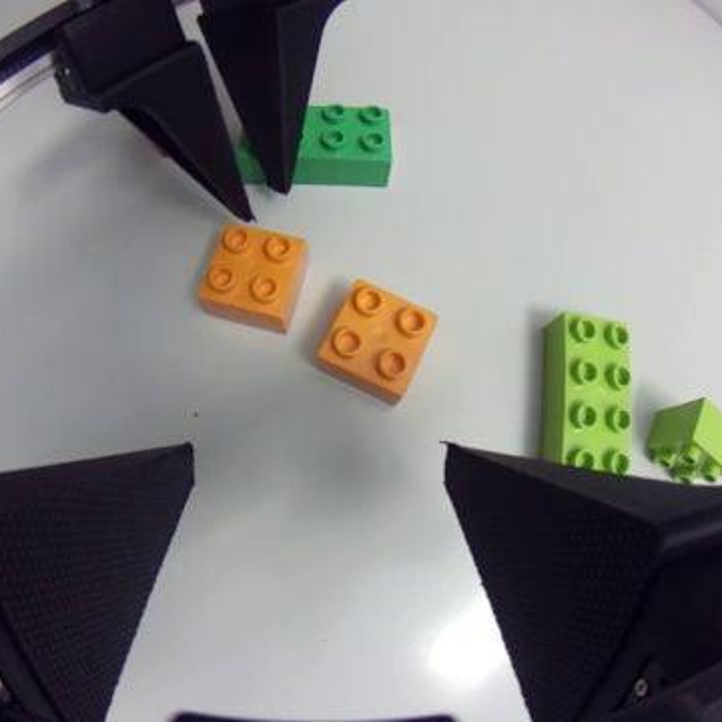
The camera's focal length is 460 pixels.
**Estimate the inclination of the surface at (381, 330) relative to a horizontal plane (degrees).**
3

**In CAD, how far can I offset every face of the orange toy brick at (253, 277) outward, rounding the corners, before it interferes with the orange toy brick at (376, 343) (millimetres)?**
14

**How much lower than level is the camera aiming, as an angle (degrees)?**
75

